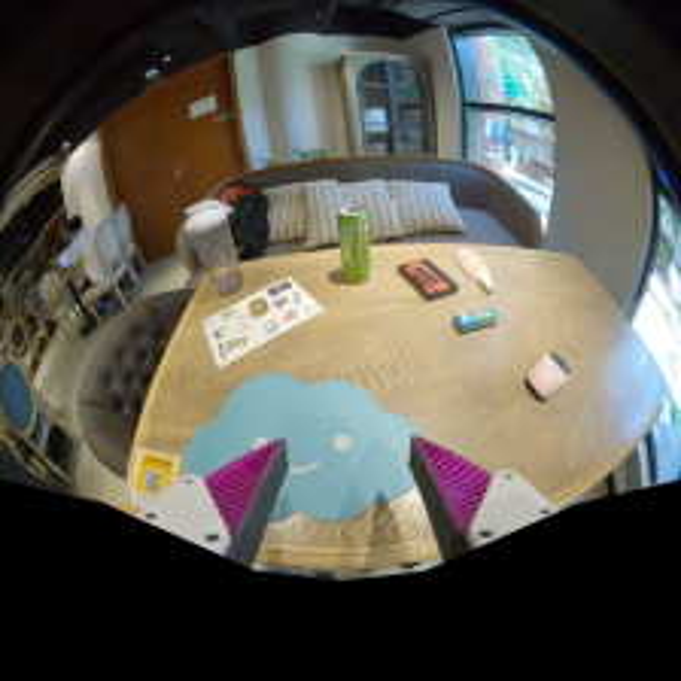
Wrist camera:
Q: distance from camera to the surface at 524,354, in centimetres? Reply in plain English.
A: 37.1 cm from the camera.
Q: distance from camera to the tan wooden table located at 381,342, in centimetres? Reply in plain English.
A: 42.3 cm from the camera.
Q: distance from camera to the light-blue mat located at 311,445, in centimetres? Reply in plain English.
A: 31.1 cm from the camera.
Q: distance from camera to the green can located at 354,244, in centimetres? Reply in plain English.
A: 47.3 cm from the camera.
Q: distance from camera to the surface at 129,226, in centimetres? Reply in plain English.
A: 225.9 cm from the camera.
Q: distance from camera to the surface at 235,418, in centimetres? Reply in plain English.
A: 34.5 cm from the camera.
